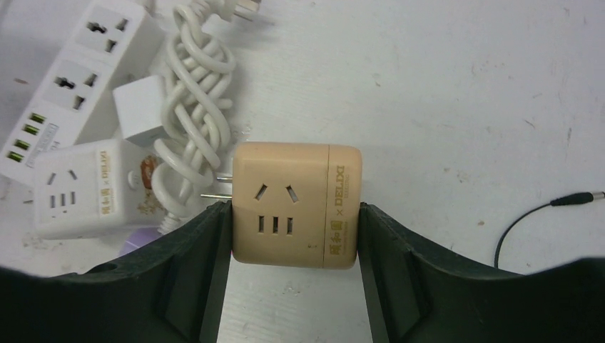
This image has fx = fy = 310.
The z-distance from the camera to the beige plug is 5.3 inches.
Width-wise, the beige plug comes in at 2.2 inches.
A string stretched from the beige plug at column 285, row 204 to the white cube at column 85, row 187 would measure 5.3 inches.
